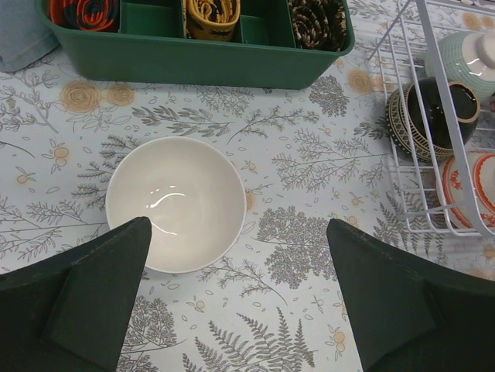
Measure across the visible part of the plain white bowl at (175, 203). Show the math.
Physical size ≈ 11.7 cm
Opposite edges: (130, 152), (225, 253)
Apparent size = √((225 − 130)² + (253 − 152)²) = 139 px
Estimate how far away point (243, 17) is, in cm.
39.8
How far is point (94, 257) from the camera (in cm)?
9.4
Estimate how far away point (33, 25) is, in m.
0.299
